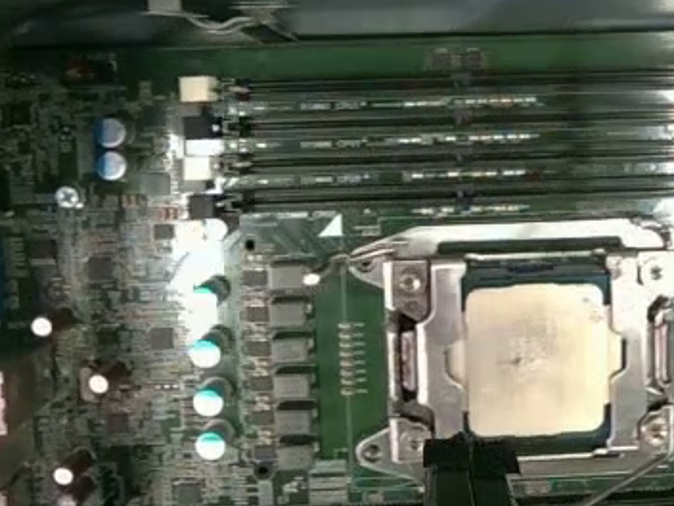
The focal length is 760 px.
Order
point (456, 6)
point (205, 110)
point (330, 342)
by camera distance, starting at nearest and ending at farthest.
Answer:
point (456, 6)
point (205, 110)
point (330, 342)

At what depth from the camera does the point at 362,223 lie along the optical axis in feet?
0.72

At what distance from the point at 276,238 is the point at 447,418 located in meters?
0.07

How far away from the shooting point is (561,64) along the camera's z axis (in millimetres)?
206

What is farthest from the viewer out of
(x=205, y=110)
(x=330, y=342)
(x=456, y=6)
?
(x=330, y=342)

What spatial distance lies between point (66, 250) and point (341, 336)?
0.08m

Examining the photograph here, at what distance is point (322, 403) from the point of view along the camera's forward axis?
9.01 inches

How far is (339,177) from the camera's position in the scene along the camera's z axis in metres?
0.22

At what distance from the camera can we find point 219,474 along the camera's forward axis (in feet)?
0.77

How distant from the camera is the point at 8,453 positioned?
220mm

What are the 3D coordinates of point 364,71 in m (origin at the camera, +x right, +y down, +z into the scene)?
(0.008, -0.051, 0.211)

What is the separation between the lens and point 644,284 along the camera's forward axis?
21.0 centimetres

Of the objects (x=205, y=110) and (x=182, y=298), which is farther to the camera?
(x=182, y=298)

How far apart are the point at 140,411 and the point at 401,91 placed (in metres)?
0.12

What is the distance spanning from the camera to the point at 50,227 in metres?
0.23

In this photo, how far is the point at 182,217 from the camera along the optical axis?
223mm

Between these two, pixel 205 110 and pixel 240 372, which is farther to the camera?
pixel 240 372

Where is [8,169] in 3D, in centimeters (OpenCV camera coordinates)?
(-9.3, -2.4, 22.4)

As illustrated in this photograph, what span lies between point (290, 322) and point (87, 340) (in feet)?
0.20

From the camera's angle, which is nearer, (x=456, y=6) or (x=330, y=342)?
(x=456, y=6)

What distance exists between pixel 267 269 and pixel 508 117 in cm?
8.2

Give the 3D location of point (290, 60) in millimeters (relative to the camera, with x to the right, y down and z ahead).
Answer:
(-13, -54, 212)

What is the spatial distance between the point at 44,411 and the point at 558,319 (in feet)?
0.49
